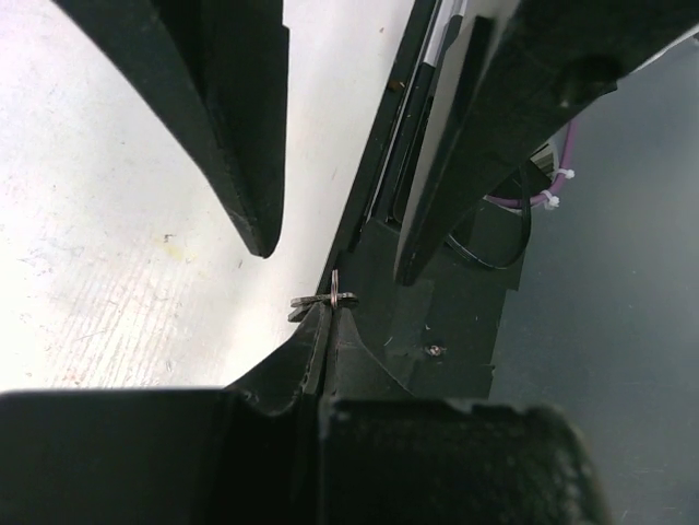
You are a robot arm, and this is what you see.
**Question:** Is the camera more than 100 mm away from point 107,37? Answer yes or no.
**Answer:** No.

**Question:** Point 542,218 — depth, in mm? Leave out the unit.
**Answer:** 378

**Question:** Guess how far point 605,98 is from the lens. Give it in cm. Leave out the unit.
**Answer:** 42.0

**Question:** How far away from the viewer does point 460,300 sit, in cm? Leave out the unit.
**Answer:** 34.1

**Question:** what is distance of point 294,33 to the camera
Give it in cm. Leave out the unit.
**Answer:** 32.8

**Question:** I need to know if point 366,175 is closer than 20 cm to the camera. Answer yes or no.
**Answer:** No.

